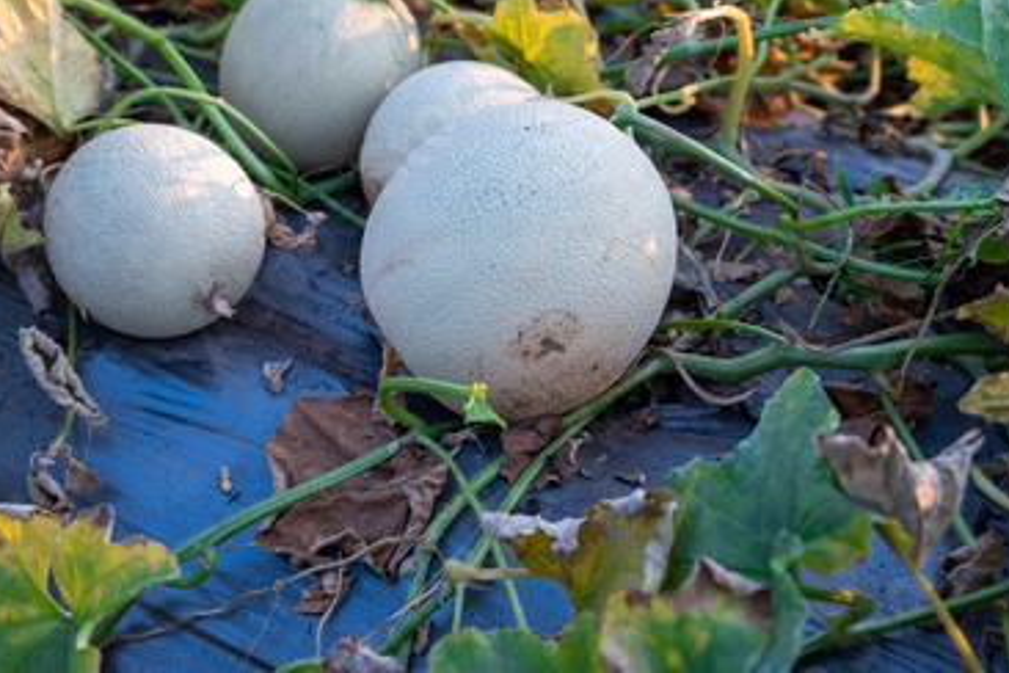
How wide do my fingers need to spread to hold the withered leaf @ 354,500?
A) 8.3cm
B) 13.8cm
A)
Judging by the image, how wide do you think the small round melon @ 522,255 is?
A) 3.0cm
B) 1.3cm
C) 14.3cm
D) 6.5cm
C)
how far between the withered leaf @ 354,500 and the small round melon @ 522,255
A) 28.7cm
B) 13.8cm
B)
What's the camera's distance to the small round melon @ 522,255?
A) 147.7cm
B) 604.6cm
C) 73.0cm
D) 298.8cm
C)
